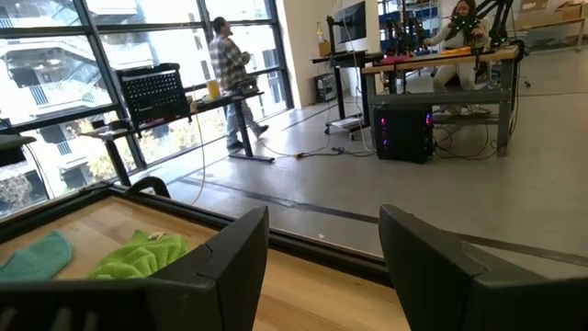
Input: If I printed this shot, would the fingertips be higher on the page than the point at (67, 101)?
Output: No.
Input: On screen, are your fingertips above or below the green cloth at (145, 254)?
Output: Above.
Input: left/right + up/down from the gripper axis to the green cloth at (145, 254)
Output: Left: 21cm and down: 19cm.
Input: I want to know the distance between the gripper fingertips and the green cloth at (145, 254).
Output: Approx. 36cm.
